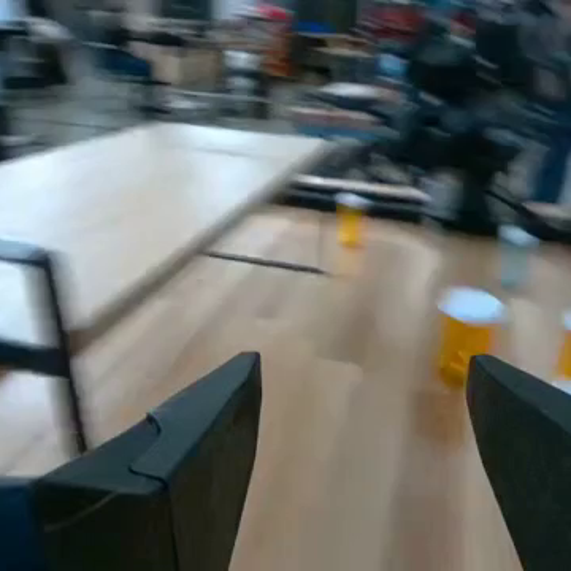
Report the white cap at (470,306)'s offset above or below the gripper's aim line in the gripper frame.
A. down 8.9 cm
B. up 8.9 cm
A

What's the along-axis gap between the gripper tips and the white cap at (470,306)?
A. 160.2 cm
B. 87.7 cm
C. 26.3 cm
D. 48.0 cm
C

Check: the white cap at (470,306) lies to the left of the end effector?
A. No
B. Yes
A

